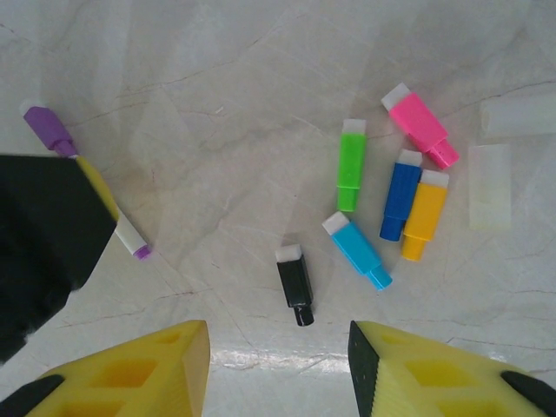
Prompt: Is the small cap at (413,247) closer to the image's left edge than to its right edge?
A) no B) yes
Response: A) no

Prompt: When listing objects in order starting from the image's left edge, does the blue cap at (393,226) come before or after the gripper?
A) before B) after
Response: B) after

